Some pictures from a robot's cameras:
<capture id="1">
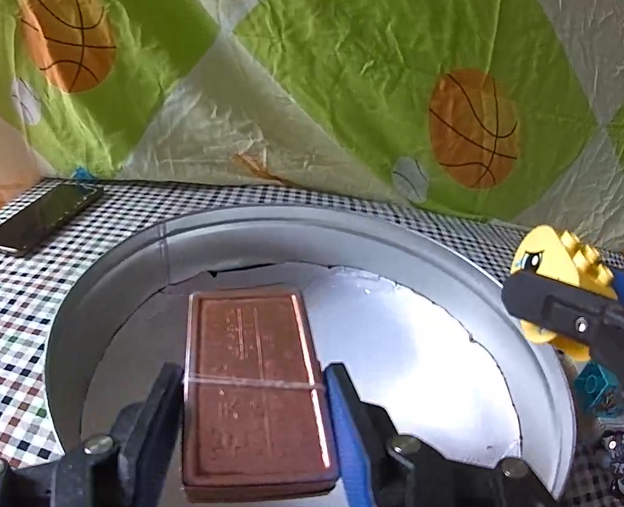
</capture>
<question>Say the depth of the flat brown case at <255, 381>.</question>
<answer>106 mm</answer>
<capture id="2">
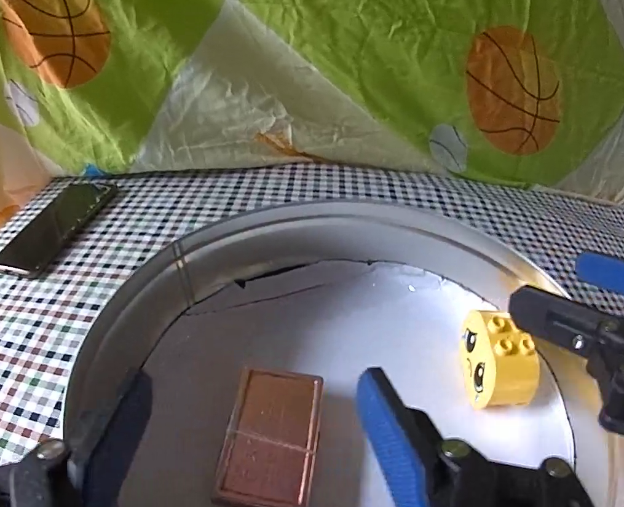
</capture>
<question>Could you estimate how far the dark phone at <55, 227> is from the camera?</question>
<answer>309 mm</answer>
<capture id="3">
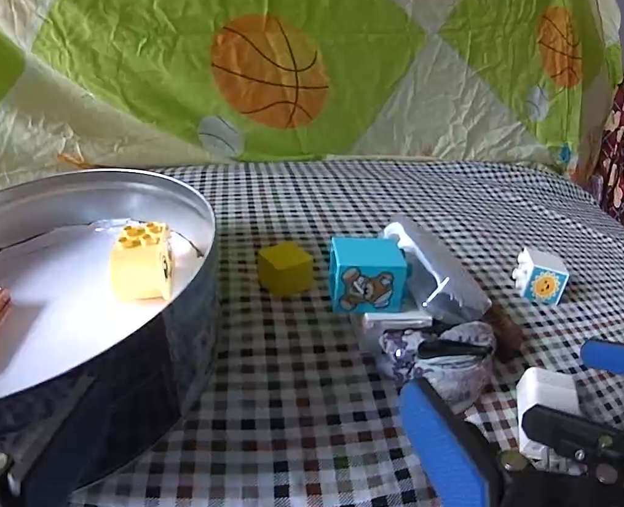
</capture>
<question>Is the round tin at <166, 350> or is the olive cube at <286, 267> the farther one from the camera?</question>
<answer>the olive cube</answer>
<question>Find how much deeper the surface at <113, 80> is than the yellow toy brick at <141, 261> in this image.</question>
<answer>181 mm</answer>
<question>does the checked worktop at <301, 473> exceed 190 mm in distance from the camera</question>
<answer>no</answer>
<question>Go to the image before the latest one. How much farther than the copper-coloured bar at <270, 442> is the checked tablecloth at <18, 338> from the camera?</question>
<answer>51 mm</answer>
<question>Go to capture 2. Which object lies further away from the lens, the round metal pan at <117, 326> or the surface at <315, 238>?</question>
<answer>the surface at <315, 238></answer>
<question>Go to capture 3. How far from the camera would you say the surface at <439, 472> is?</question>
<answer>82 mm</answer>
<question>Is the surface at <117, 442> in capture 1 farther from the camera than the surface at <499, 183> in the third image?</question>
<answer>no</answer>
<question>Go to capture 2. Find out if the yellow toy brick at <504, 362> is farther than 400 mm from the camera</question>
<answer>no</answer>
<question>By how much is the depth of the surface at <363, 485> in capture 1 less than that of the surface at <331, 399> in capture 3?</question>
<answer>112 mm</answer>
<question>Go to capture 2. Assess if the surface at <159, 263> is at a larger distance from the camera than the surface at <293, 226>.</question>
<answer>no</answer>
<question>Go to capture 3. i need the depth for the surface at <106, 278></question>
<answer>242 mm</answer>
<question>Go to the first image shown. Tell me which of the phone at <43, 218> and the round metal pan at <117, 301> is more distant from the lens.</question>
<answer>the phone</answer>
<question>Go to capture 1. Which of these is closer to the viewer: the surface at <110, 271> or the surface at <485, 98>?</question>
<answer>the surface at <110, 271></answer>
